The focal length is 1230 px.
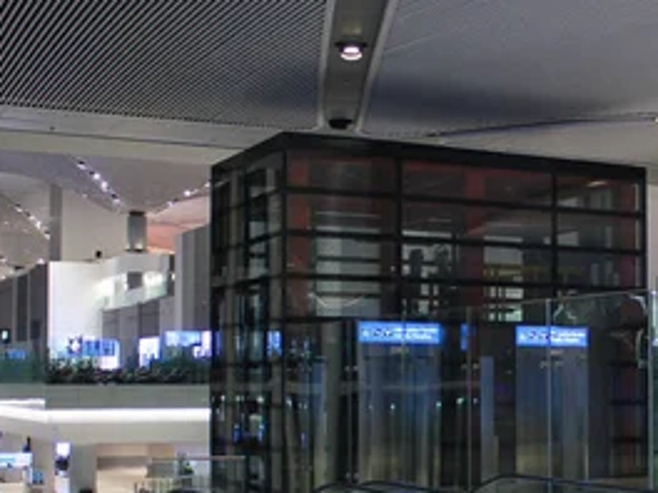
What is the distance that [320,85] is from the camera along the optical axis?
12.3m

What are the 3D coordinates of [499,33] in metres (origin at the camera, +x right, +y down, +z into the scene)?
(1.46, -1.81, 10.57)

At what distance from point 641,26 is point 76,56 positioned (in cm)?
484

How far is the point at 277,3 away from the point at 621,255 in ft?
22.0

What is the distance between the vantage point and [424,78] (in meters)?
12.2

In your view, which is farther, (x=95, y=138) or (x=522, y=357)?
(x=95, y=138)

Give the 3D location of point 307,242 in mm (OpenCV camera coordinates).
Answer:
(-217, -36, 13407)

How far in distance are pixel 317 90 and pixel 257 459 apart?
4023mm

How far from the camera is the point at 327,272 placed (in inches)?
528

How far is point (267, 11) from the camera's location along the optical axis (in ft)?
33.0

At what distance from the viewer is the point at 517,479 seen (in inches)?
341

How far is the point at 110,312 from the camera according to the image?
121ft

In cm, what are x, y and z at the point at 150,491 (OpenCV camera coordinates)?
(-138, 192, 979)

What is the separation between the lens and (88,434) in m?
25.5

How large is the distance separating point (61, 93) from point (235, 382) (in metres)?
3.71

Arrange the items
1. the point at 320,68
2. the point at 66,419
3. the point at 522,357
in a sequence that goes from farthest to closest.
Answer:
the point at 66,419, the point at 320,68, the point at 522,357

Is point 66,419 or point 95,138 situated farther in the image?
point 66,419

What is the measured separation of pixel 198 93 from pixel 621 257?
565cm

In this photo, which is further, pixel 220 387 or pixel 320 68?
pixel 220 387

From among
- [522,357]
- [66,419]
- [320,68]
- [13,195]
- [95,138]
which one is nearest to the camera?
[522,357]

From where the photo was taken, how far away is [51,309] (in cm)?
3739

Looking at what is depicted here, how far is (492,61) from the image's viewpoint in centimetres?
1145

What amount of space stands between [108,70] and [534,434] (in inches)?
201
